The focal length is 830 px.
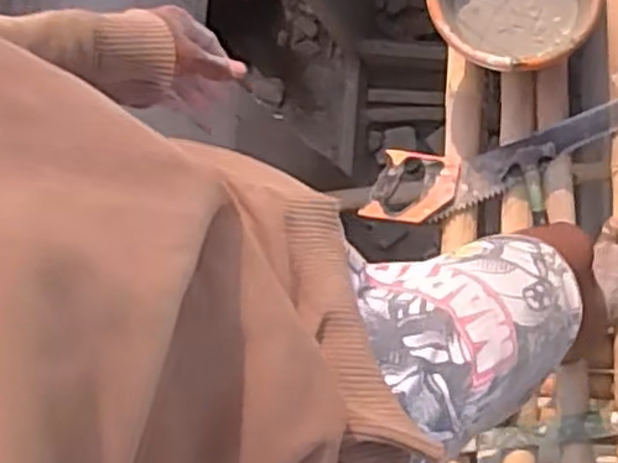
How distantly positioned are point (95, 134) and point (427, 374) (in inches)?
10.50

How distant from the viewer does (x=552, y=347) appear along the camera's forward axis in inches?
27.03

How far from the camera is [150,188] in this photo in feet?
1.24

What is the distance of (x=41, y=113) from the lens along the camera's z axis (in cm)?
36.1

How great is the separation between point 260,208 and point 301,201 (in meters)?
0.04

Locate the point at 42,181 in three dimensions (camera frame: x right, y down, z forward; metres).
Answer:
(-0.092, -0.020, 0.336)

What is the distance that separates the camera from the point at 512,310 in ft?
2.06

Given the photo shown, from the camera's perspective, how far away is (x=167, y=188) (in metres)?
0.39

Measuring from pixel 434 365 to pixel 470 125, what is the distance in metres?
0.85

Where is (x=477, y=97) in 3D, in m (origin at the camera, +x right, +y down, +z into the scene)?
(0.280, -0.220, 1.330)

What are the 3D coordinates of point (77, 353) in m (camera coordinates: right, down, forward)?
(-0.065, 0.036, 0.281)

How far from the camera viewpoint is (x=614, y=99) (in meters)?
1.25

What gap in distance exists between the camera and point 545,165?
49.82 inches

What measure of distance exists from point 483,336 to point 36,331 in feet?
1.26

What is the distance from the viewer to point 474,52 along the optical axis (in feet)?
3.84

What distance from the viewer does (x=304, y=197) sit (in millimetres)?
559
